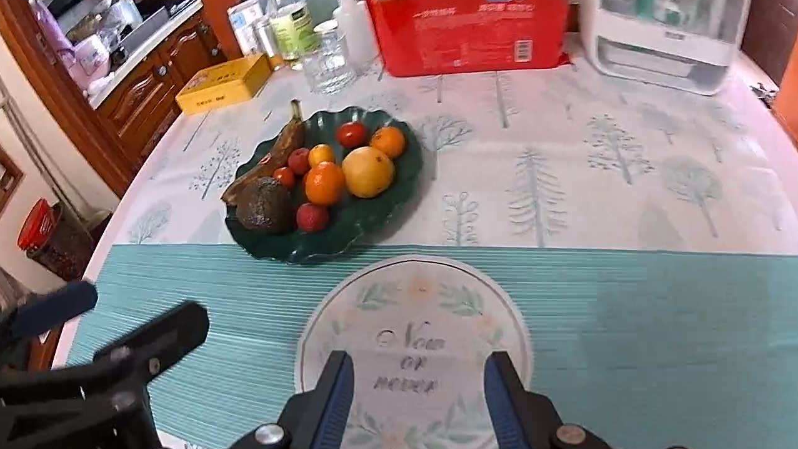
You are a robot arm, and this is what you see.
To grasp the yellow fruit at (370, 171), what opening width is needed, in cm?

5.2 cm

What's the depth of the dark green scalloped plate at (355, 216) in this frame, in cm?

39.7 cm

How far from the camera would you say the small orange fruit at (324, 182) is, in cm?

36.8 cm

